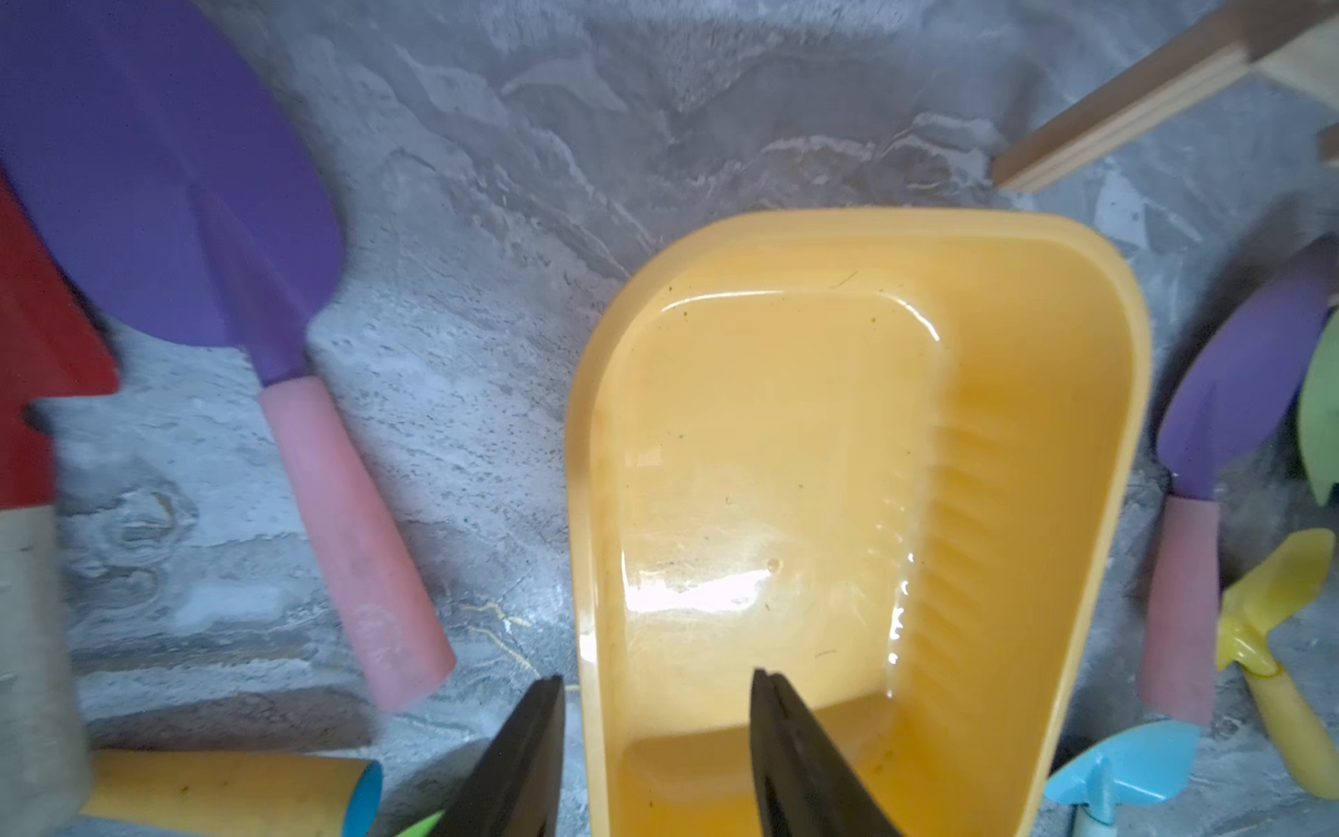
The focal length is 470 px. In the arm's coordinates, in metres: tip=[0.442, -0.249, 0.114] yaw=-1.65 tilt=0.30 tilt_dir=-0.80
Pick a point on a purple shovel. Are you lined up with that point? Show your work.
Purple shovel: at (155, 161)
Spot straight below the gripper: (611, 511)
Offset right in the image ~ -0.121 m
Offset up in the image ~ 0.107 m
Image right, in the arm's axes = (cos(yaw), sin(yaw)) = (cos(-1.65), sin(-1.65)) = (-0.079, -0.997)
Image up, in the arm's axes = (-sin(yaw), cos(yaw)) = (0.997, -0.079)
Move = offset right * image right + offset up * image up = -0.121 * (-0.079, -0.997) + 0.107 * (0.997, -0.079) = (0.116, 0.112) m
Target = tip + move = (0.442, -0.249) + (0.116, 0.112) = (0.558, -0.137) m
Length of the move = sqrt(0.116**2 + 0.112**2) = 0.161 m
Lined up (within 0.02 m)? 0.161 >= 0.02, so no
